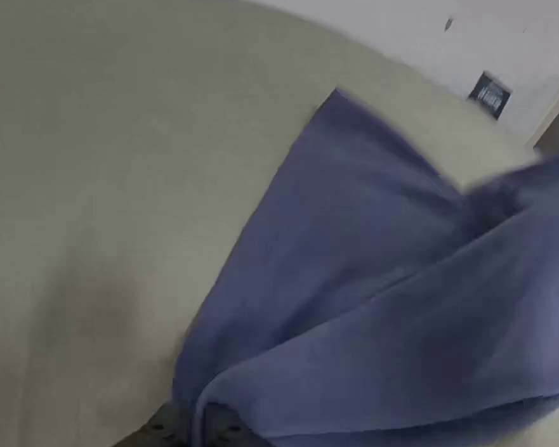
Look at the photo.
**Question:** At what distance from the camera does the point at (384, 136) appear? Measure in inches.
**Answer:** Approx. 15 in.

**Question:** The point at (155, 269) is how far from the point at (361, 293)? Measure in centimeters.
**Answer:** Approx. 13 cm.

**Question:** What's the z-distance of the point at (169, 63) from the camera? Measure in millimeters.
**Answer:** Approx. 368 mm.

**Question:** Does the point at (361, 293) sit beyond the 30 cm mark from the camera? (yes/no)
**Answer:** No.

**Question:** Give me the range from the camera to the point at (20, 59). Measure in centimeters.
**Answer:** Approx. 28 cm.

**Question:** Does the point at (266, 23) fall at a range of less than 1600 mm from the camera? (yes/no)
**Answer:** Yes.

